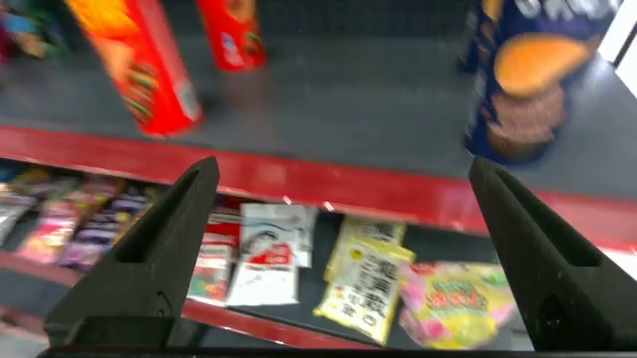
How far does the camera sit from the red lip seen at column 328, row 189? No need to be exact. 28 centimeters.
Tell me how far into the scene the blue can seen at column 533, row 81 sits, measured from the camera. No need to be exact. Looks like 21 centimeters.
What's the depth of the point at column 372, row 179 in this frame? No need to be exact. I'd estimate 26 centimeters.
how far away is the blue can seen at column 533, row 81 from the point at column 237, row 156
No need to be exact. The distance is about 23 centimeters.
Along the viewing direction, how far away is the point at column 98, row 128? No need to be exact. Looks like 36 centimeters.
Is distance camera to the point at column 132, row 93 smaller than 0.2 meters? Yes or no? No
